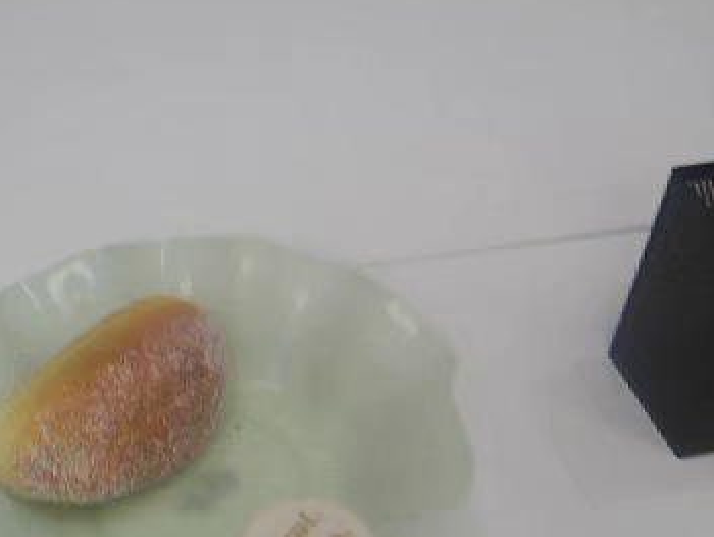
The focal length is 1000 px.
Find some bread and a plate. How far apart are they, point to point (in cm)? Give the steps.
Bread: at (117, 413), depth ≈ 38.4 cm
Plate: at (339, 407), depth ≈ 44.1 cm
Offset in the image plane ≈ 8.8 cm
Depth offset = 44.1 - 38.4 = 5.7 cm
Distance = sqrt(offset in the image plane^2 + depth offset^2) = sqrt(8.8^2 + 5.7^2) = 10.5 cm
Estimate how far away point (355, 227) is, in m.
0.56
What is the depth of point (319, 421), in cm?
44.6
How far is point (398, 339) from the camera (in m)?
0.42
